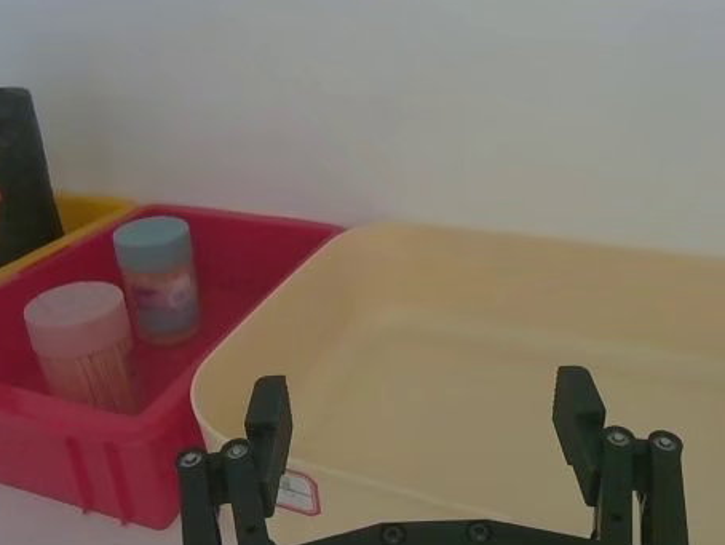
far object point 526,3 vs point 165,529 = point 526,3
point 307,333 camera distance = 39.4 cm
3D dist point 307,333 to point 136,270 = 12.2 cm
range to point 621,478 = 13.8 cm
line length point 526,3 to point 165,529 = 34.3 cm
